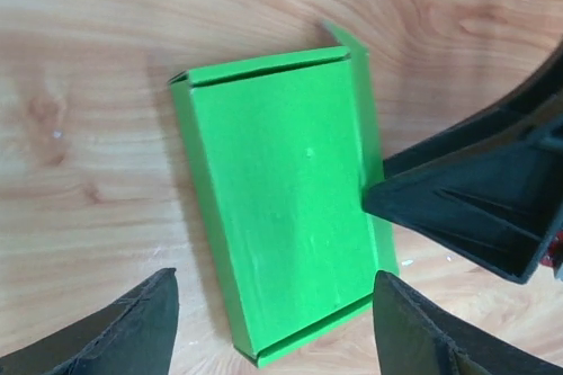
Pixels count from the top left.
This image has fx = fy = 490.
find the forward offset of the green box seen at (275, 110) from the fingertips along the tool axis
8.7 centimeters

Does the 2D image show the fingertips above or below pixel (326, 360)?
above

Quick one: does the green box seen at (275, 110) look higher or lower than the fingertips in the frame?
higher

